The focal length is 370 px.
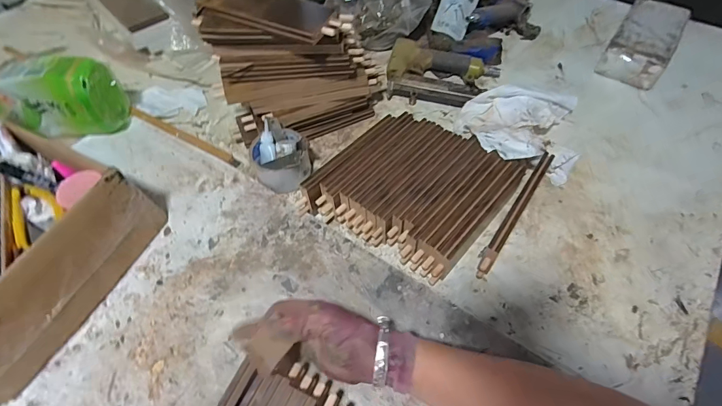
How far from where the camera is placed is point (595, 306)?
451mm

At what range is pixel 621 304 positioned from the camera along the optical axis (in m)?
0.453

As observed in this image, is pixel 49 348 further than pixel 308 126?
No

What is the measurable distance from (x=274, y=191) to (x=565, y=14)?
805mm

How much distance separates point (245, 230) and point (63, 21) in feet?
2.307

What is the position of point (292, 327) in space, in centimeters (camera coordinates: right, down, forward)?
(-6.2, 11.4, 33.8)

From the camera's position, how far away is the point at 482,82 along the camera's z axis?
0.702 metres

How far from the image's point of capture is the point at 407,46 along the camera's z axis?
0.703 metres

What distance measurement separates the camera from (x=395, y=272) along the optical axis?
0.471m

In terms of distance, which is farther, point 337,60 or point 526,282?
point 337,60

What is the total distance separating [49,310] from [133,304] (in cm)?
8.0

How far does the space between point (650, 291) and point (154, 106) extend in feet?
2.671

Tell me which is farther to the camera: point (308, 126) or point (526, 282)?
point (308, 126)

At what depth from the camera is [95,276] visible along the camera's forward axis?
0.446 m

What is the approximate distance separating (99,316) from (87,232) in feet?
0.389

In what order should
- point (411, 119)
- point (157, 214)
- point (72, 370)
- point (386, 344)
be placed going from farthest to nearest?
point (411, 119), point (157, 214), point (72, 370), point (386, 344)

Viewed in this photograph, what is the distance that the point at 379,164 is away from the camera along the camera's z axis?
51.0 cm

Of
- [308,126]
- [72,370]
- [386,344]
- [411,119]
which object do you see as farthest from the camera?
[308,126]

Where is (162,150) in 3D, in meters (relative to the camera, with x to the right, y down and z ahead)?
(-0.317, -0.084, 0.599)

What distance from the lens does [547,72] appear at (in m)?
0.720

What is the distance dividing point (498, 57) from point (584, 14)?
310 mm

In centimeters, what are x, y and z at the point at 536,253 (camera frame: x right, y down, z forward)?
(24.3, 7.0, 49.5)

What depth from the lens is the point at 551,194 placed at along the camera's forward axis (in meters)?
0.551
